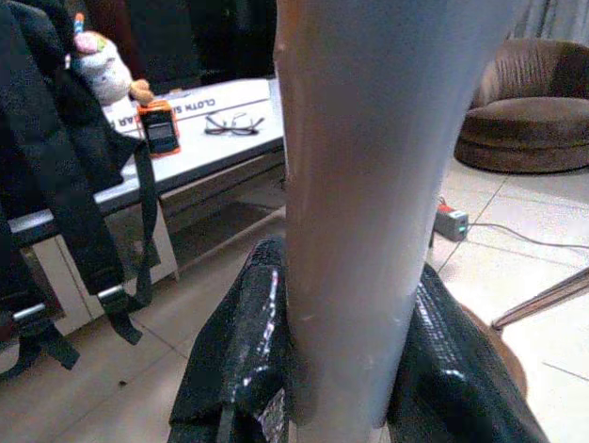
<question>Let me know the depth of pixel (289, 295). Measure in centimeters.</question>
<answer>Roughly 6.3 centimeters.</answer>
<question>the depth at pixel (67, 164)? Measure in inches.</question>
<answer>Roughly 16.2 inches.</answer>
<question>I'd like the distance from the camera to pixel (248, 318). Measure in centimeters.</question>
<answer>Roughly 6.4 centimeters.</answer>
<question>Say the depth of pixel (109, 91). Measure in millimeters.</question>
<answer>Roughly 552 millimeters.</answer>
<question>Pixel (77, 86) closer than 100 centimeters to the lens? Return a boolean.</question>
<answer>True</answer>
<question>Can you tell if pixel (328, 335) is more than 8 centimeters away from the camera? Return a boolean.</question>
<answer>False</answer>
